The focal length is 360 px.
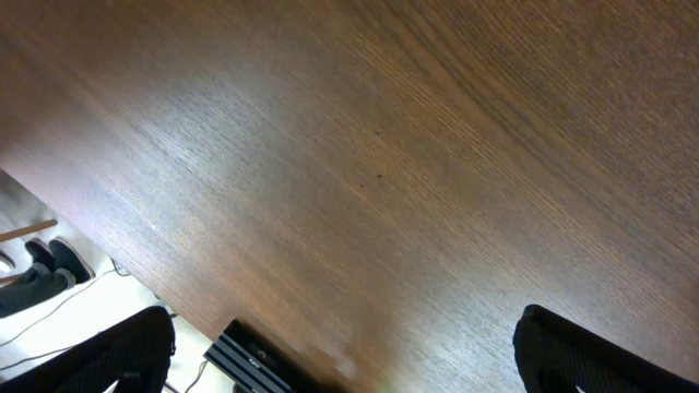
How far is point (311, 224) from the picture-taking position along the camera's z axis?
307 millimetres

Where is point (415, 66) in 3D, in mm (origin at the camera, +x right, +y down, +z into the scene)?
(43, -87, 233)

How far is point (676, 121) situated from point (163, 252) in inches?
17.39

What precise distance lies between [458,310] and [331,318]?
121mm

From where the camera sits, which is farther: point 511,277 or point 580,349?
point 511,277

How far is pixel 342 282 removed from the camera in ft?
1.056

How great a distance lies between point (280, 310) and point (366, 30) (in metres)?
0.272

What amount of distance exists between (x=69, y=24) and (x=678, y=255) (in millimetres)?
501

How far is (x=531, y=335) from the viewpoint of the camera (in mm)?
88

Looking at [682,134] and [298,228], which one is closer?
[682,134]

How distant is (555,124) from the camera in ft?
0.728

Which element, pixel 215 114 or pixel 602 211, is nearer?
pixel 602 211

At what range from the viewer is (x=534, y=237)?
0.832ft

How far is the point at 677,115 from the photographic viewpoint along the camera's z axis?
201mm

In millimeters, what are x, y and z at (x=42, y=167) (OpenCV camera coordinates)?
(-341, -34, 387)

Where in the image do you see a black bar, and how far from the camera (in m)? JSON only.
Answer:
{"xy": [257, 358], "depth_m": 0.381}

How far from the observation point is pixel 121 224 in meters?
0.384

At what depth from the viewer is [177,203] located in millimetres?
346
